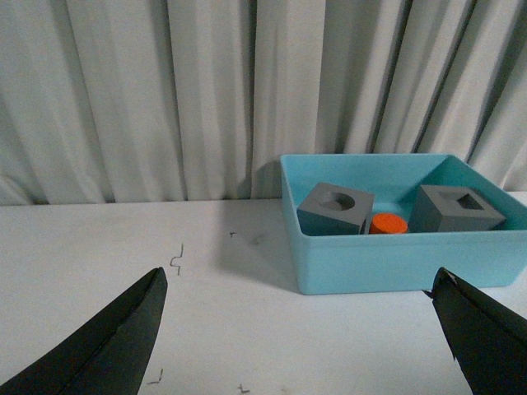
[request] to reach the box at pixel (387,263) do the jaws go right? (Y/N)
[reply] Y
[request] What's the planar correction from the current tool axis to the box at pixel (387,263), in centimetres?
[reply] right: 14.4 and down: 19.7
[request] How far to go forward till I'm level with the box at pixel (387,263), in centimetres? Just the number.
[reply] 23.3
